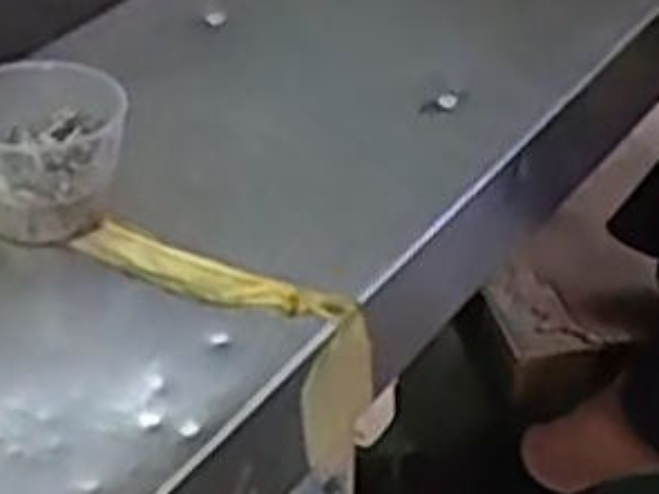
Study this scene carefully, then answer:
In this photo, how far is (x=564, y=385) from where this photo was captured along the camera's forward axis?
4.243 ft

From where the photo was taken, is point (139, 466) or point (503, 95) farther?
point (503, 95)

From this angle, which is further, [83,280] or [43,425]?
[83,280]

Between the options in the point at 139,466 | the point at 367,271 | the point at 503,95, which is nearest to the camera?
the point at 139,466

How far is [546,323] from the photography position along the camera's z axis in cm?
139.7

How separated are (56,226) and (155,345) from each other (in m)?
0.072

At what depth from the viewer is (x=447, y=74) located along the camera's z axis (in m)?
0.653

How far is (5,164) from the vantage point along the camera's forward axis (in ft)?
1.749

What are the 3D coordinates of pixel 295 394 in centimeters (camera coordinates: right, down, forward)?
(-1.1, 5.1, 48.7)

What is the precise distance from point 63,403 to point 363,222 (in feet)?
0.487

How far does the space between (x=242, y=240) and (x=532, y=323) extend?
859mm

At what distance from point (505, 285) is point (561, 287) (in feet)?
0.210

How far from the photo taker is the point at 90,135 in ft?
1.783

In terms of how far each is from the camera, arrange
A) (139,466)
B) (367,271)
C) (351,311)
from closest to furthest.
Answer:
(139,466)
(351,311)
(367,271)

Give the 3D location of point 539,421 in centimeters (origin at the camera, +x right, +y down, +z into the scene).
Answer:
(19.5, 16.3, 127.8)

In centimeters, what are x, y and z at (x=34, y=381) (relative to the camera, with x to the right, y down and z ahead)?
(-9.9, 4.6, 48.7)

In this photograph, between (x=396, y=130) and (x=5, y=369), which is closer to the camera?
(x=5, y=369)

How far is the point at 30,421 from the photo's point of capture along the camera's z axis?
1.544ft

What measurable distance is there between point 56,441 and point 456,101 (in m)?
0.259

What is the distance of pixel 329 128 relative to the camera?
62.4 centimetres

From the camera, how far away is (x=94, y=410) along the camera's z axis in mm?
474

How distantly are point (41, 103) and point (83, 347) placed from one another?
10.5 cm

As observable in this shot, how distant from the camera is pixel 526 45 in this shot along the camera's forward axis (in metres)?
0.690
